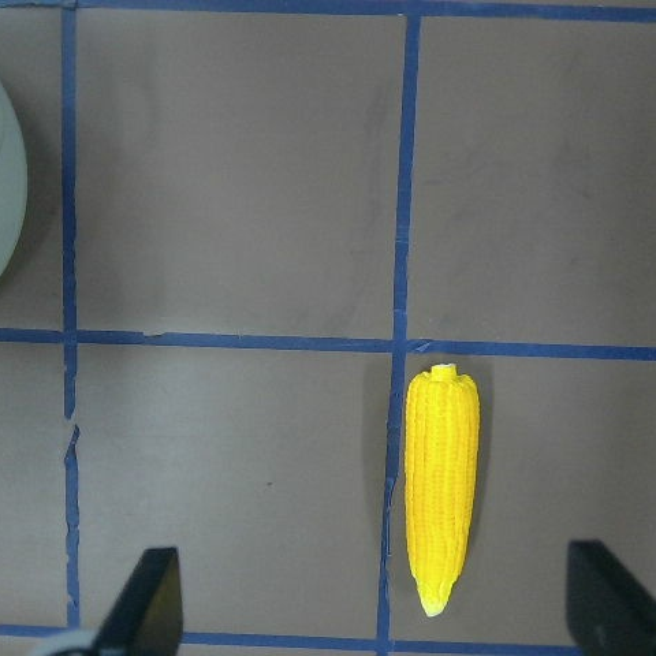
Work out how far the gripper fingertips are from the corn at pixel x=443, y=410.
About 27.4 centimetres.
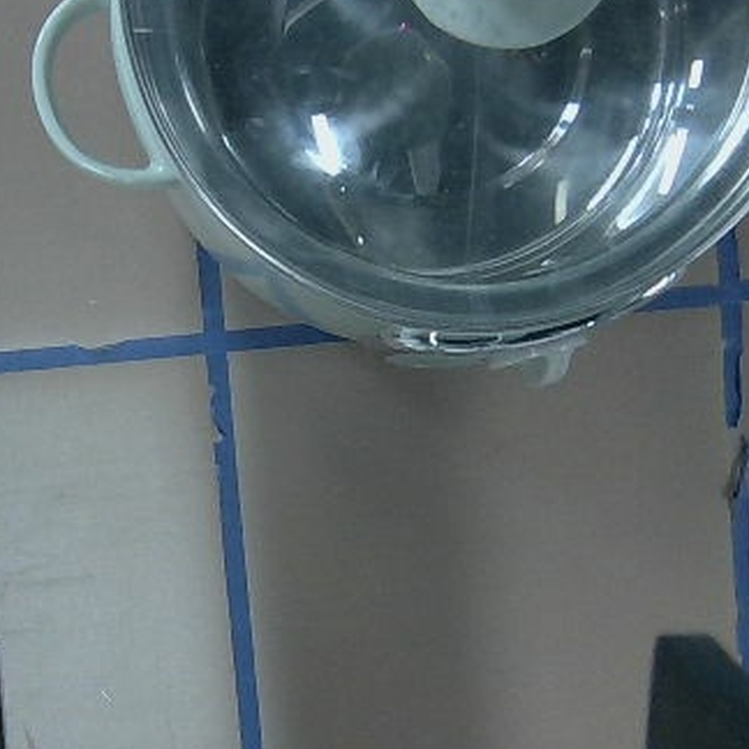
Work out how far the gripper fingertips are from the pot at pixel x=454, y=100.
About 34.1 centimetres.
